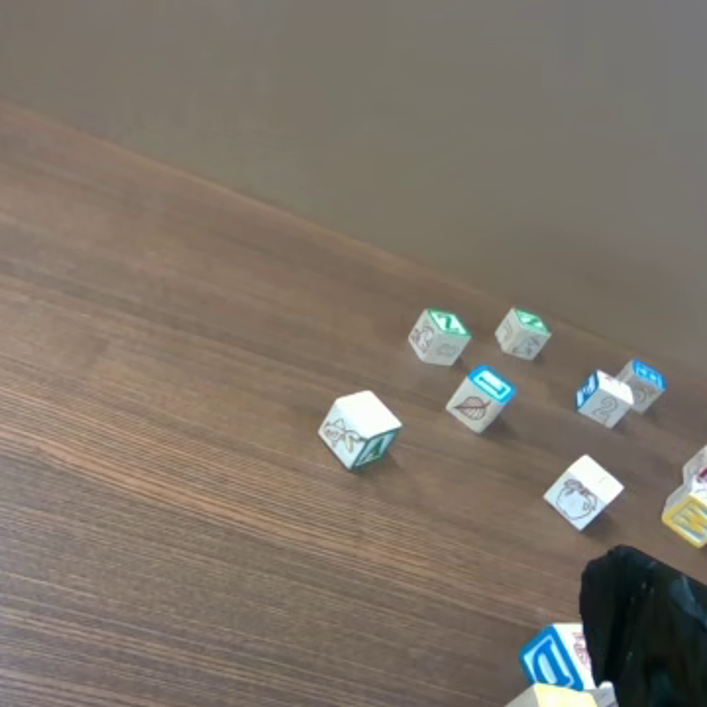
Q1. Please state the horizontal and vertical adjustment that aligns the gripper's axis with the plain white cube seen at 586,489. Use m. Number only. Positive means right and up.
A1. [0.18, -0.17]

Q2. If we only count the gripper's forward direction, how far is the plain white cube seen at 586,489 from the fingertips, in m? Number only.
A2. 0.25

